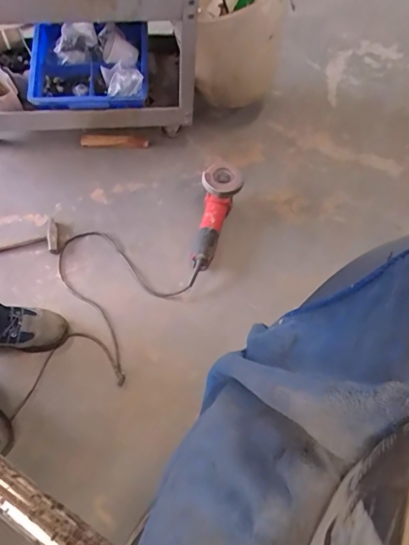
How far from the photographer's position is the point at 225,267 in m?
1.142

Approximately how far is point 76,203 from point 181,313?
0.459 metres

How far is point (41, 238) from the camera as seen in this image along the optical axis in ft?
3.644

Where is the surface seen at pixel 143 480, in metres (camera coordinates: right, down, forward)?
(-0.124, 0.426, 0.852)

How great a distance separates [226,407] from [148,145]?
1154mm

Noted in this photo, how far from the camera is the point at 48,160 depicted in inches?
50.38

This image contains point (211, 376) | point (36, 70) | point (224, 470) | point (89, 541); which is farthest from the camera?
point (36, 70)

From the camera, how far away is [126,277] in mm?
1065

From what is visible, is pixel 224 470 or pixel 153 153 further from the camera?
pixel 153 153

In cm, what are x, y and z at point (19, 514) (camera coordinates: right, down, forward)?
(-6.4, 8.4, 14.3)

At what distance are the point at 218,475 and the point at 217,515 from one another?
0.92 inches

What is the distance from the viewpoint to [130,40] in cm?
121.5

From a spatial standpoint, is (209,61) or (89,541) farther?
(209,61)

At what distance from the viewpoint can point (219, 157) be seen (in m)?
1.316

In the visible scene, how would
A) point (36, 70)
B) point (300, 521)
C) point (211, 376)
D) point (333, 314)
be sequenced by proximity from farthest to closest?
point (36, 70), point (211, 376), point (333, 314), point (300, 521)

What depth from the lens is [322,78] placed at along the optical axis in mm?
1456

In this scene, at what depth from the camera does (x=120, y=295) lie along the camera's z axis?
3.408 ft

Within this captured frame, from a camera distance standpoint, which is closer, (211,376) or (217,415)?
(217,415)

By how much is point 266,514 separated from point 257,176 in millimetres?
1097

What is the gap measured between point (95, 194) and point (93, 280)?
0.293 meters

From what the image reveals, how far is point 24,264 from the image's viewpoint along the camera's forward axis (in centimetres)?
108.4

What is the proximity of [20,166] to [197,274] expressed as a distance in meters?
0.655

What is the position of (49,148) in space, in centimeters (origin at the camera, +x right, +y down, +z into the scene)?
(-48.7, -39.0, 130.1)
